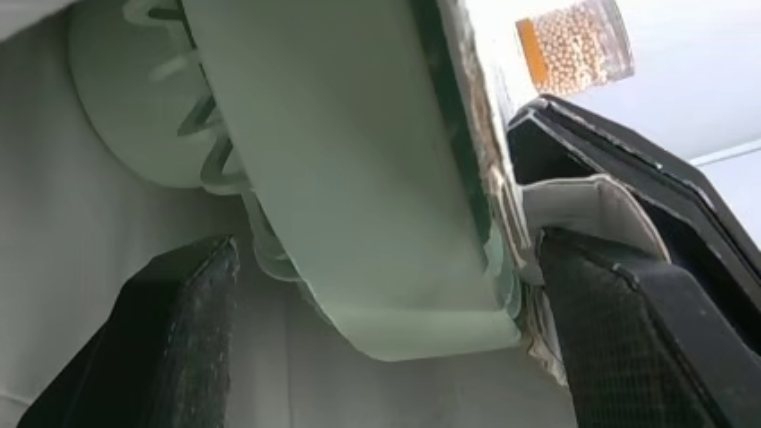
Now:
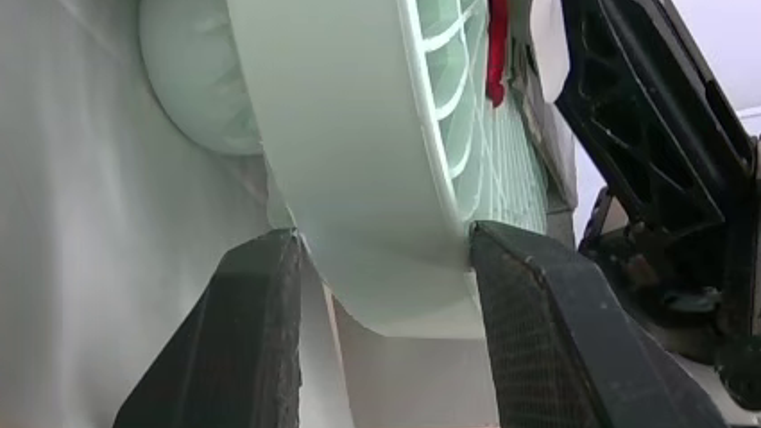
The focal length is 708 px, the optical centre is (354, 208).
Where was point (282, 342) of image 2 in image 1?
on the gripper
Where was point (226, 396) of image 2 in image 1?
on the gripper
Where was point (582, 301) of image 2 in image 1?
on the gripper
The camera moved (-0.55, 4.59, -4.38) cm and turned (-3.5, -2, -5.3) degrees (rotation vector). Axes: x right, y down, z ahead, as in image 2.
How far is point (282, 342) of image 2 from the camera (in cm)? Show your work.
Match in image 1: it moves with the camera, so can't triangulate
Depth by eye ≈ 7.1 cm
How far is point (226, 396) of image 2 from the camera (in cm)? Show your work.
Match in image 1: it moves with the camera, so can't triangulate
Depth by eye ≈ 6.3 cm
